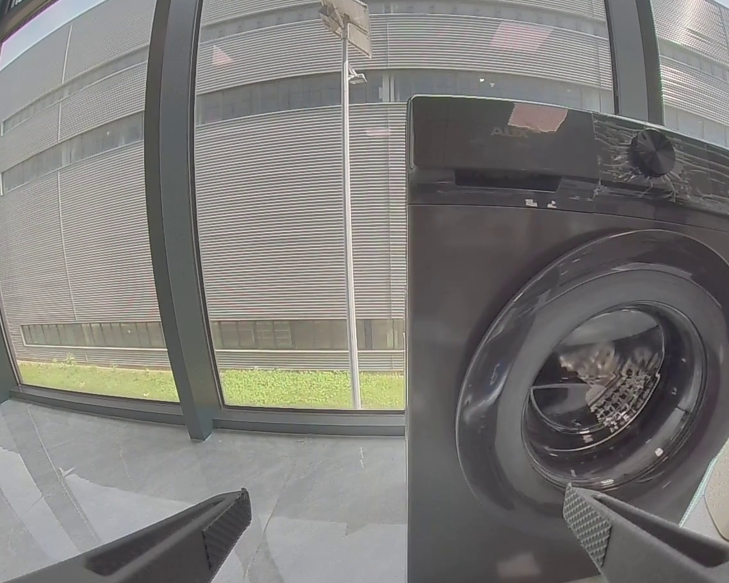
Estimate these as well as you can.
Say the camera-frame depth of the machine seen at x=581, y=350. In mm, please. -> 380 mm
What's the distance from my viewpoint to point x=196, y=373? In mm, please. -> 1060 mm
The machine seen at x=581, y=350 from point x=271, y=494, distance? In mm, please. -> 843 mm
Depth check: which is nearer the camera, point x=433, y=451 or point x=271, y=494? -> point x=433, y=451
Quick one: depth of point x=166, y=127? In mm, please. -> 889 mm
